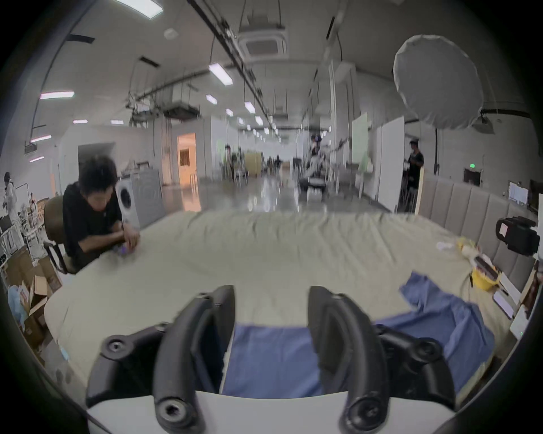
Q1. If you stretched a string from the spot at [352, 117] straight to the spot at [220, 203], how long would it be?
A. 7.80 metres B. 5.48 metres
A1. B

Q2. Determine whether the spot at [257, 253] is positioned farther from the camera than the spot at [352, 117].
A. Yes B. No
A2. B

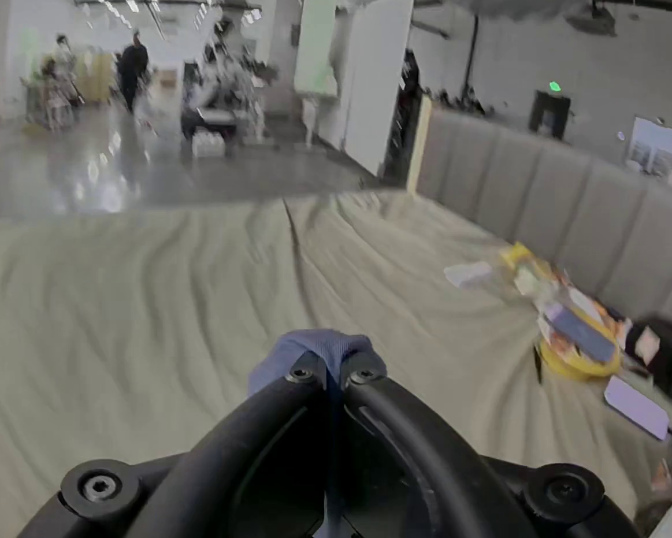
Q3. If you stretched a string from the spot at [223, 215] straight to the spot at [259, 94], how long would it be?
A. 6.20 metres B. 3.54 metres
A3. B

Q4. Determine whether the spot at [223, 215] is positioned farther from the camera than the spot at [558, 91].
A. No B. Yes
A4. A

